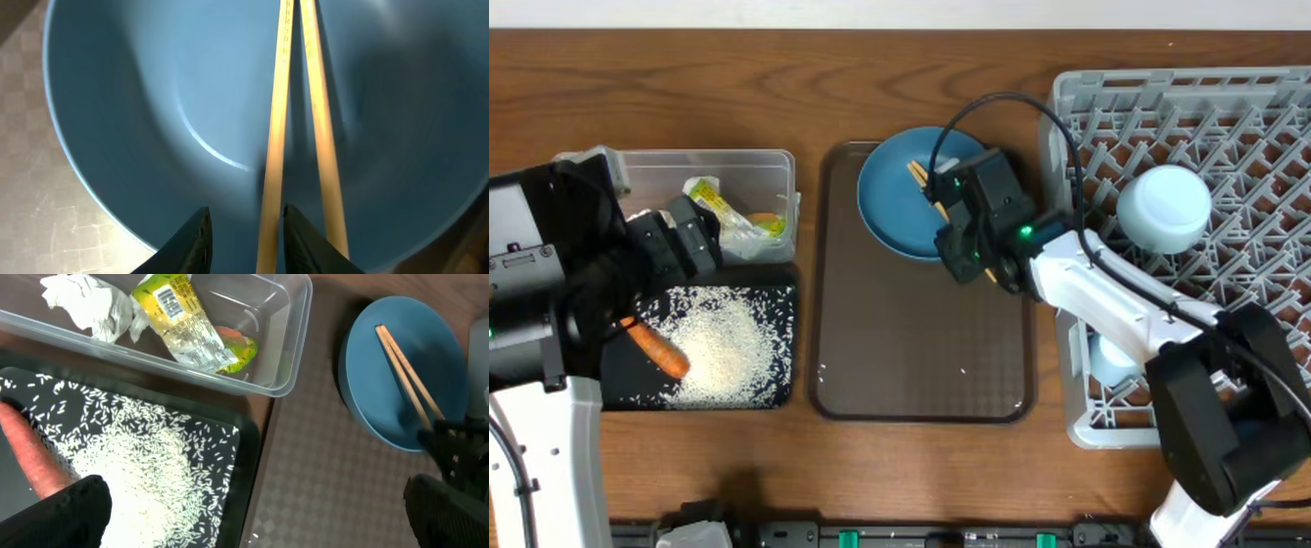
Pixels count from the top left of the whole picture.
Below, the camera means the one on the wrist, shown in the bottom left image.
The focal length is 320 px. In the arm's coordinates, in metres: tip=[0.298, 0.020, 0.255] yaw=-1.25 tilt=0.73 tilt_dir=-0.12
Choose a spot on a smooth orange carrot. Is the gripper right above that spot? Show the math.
Smooth orange carrot: at (34, 462)
Going straight down, the gripper lands at: (166, 454)
Error right in the picture ≈ -0.117 m
Error up in the picture ≈ -0.006 m
Picture right, in the arm's axes = (cos(yaw), sin(yaw)) = (cos(-1.25), sin(-1.25)) = (0.315, -0.949)
Picture up, in the arm's axes = (-sin(yaw), cos(yaw)) = (0.949, 0.315)
Move = error right × picture right + error up × picture up = -0.117 × (0.315, -0.949) + (-0.006) × (0.949, 0.315) = (-0.043, 0.109) m
New position = tip + move = (0.298, 0.020) + (-0.043, 0.109) = (0.255, 0.129) m
Distance to move = √((-0.043)² + 0.109²) = 0.117 m
Lined up (within 0.02 m)? 0.117 ≥ 0.02, so no
